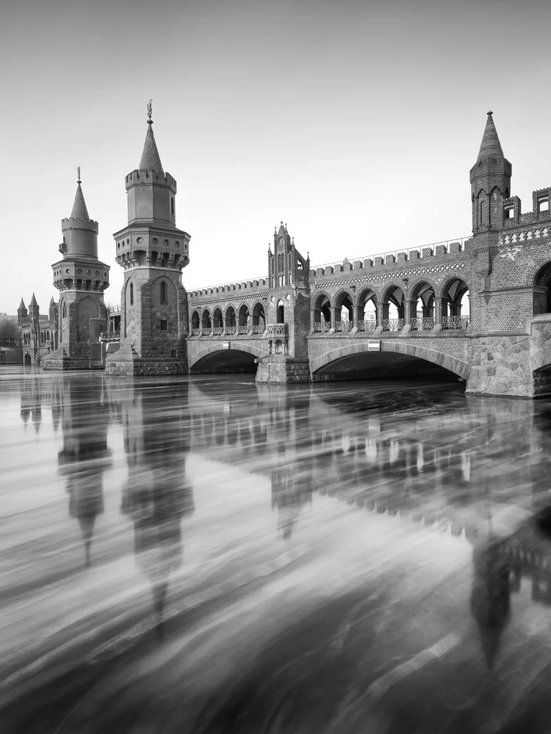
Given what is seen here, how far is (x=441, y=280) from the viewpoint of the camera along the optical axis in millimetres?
22500

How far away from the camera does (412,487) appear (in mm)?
6801

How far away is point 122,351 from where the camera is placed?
3938 centimetres

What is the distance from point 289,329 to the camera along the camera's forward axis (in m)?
29.3

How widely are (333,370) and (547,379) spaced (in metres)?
12.9

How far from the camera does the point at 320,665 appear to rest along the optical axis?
300cm

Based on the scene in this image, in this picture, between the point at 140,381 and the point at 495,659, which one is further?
the point at 140,381

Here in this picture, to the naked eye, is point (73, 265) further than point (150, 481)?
Yes

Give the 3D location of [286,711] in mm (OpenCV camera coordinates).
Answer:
(61, 1854, 2641)

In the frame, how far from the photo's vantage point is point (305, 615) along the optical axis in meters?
3.56

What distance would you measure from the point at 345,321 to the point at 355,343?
1.69 metres

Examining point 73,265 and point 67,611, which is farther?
point 73,265

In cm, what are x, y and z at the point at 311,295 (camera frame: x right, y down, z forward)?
(216, -433, 2972)

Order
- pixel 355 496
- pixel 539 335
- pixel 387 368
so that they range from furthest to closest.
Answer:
pixel 387 368
pixel 539 335
pixel 355 496

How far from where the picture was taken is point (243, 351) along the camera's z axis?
36.2 m

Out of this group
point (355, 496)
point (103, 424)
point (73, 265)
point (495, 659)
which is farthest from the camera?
point (73, 265)

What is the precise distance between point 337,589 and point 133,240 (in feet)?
125

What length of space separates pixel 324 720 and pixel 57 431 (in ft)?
36.0

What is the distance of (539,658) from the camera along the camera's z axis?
10.0ft

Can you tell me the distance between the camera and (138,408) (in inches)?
661

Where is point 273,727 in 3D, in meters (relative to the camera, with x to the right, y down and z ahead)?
(-0.01, 1.86, 2.54)

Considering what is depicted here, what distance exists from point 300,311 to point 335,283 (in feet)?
8.79

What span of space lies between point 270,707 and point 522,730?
4.27 feet
